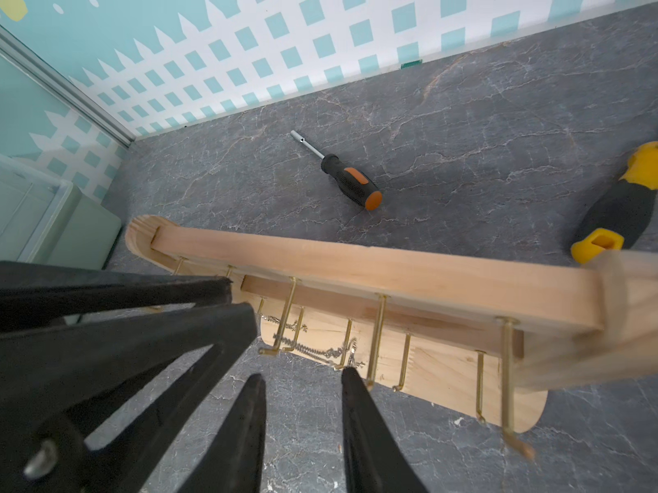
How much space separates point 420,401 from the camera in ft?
0.81

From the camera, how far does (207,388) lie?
0.328 ft

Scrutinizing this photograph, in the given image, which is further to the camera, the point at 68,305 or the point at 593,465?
the point at 593,465

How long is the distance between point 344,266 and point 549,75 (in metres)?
0.37

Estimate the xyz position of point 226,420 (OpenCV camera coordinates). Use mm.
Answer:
(-29, 45, 75)

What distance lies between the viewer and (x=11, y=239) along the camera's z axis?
37.2cm

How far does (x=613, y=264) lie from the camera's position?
0.08m

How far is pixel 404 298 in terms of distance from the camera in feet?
0.35

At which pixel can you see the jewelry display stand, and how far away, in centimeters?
(384,264), 11.0 centimeters

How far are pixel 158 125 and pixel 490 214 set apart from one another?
74.1 cm

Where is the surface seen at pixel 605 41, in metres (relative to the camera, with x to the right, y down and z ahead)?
(0.296, -0.206, 0.322)

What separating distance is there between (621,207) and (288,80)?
0.48m

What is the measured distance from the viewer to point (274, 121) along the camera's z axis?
1.542 feet

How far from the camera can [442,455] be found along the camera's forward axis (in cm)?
22.9

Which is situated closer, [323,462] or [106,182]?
[323,462]

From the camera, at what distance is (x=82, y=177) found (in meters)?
0.62

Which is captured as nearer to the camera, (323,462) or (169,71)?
(323,462)

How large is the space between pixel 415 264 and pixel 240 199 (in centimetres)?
37.2

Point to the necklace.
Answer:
(324, 353)
